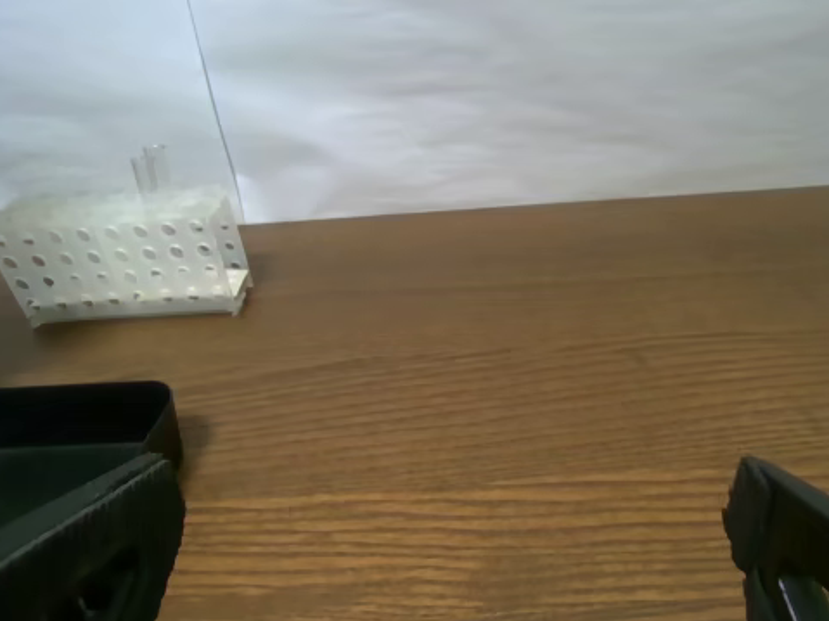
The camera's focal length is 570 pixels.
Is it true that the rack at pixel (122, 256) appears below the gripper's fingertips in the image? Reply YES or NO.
NO
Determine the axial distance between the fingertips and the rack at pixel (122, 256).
33.5 centimetres
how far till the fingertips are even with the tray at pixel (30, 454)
18.7 centimetres
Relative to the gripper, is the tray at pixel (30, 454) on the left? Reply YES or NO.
YES
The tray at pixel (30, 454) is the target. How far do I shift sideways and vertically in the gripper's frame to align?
left 26.5 centimetres, down 16.5 centimetres
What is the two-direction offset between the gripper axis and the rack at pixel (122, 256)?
left 26.7 centimetres, down 9.5 centimetres
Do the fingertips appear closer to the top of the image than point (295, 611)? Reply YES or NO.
YES
